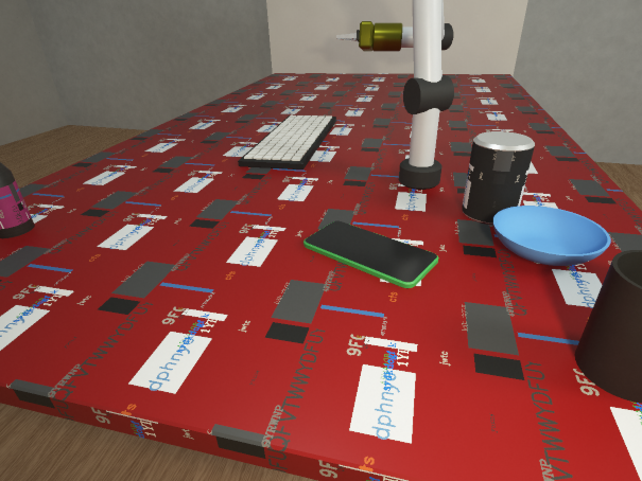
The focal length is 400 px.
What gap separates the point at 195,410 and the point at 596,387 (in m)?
0.315

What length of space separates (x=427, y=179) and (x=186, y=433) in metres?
0.504

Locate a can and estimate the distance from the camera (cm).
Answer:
(496, 174), 51.5 cm

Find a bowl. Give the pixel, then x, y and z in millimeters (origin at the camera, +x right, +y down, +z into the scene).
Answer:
[550,235], at (290, -6, 514)

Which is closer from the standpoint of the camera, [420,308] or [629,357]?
[629,357]

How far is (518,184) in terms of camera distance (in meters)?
0.522

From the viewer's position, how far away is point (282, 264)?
0.483 meters

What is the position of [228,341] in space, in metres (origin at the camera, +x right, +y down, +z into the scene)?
(-0.086, 0.094, 0.374)

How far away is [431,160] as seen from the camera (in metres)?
0.653

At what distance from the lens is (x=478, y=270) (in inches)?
18.17

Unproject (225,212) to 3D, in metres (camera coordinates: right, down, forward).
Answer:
(-0.145, -0.043, 0.609)

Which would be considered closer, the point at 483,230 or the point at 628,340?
the point at 628,340

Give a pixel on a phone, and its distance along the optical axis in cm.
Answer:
(372,253), 48.3 cm

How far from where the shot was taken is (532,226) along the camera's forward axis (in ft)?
1.724

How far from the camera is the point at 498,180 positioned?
0.518m

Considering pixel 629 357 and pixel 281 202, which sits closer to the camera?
pixel 629 357

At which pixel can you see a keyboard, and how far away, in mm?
(290, 143), 846 mm

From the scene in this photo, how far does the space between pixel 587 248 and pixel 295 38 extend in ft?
5.295

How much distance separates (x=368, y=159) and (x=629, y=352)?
57.3 cm

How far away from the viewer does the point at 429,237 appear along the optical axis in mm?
528

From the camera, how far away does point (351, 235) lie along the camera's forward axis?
0.522 m
